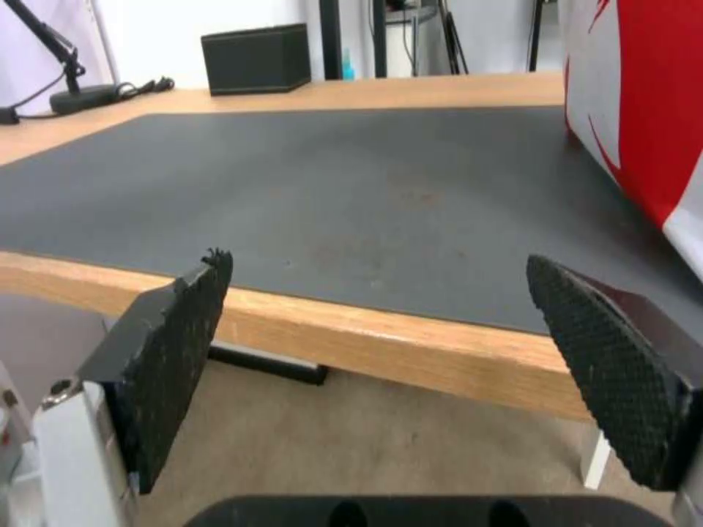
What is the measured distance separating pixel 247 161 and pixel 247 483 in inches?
32.99

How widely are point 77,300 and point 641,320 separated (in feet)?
1.225

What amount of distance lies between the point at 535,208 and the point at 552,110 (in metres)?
0.245

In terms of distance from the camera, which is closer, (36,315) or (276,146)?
(276,146)

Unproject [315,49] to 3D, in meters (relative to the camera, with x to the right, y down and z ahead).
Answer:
(-0.113, -0.484, 1.094)

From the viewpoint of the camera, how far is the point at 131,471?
0.252ft

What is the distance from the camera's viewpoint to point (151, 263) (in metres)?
0.302

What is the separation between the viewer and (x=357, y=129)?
1.684ft

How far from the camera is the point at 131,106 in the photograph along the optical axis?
843 millimetres

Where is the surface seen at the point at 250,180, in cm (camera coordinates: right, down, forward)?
(-11.8, -6.9, 41.0)

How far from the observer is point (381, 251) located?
0.280 m

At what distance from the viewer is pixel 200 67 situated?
96.2 centimetres

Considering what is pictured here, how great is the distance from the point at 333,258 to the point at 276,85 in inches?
23.19

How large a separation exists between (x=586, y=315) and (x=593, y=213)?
0.235 meters

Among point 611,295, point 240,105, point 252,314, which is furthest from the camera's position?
point 240,105

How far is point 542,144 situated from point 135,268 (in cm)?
42.1

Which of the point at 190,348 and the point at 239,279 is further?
the point at 239,279

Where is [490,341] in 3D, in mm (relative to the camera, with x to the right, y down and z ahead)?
(81, 36, 212)

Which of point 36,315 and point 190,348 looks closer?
point 190,348

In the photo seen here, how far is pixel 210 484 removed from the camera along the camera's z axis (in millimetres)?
1048

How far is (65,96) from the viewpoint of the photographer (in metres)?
0.863

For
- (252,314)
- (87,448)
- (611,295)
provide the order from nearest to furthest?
(87,448), (611,295), (252,314)

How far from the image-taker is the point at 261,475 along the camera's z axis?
1.049 metres
